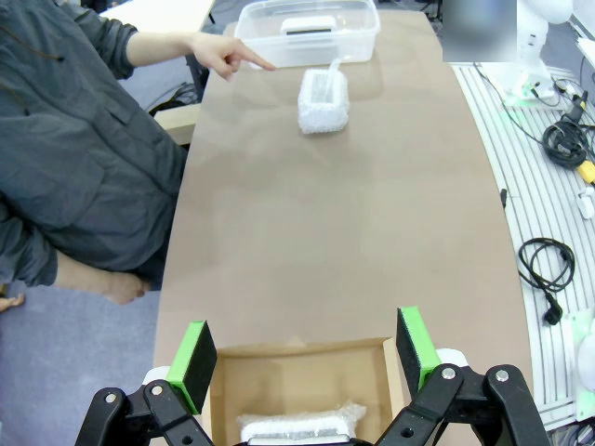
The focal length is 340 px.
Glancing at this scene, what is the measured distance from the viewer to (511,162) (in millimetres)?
716

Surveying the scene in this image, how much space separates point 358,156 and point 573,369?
2.086ft

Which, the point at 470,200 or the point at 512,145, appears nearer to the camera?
the point at 470,200

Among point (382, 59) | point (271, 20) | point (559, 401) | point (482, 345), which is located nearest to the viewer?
point (482, 345)

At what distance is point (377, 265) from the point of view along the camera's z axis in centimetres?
51.4

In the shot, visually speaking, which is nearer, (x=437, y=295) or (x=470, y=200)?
(x=437, y=295)

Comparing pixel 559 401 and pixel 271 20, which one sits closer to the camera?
pixel 559 401

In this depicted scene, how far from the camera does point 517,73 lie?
74.3 centimetres

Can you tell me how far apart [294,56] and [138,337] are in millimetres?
1412

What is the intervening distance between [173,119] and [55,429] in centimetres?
187.7

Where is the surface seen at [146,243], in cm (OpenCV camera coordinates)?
(-33.4, 3.4, 68.3)

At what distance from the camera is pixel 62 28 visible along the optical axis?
0.420 m

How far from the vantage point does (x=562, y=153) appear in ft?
2.211

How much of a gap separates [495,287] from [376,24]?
59.1 centimetres

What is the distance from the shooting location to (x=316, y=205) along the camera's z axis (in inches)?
22.55

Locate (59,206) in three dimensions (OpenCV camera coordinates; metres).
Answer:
(-0.414, -0.037, 0.478)

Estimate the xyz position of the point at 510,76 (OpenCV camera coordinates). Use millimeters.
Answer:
(608, -438, 773)

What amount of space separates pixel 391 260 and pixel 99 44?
70.2 centimetres

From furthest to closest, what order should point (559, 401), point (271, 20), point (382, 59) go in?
1. point (271, 20)
2. point (382, 59)
3. point (559, 401)

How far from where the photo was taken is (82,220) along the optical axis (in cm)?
53.3

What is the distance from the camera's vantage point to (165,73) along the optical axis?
2271 millimetres

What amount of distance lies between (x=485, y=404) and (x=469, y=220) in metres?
0.505

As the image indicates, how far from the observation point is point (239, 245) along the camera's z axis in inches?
21.94
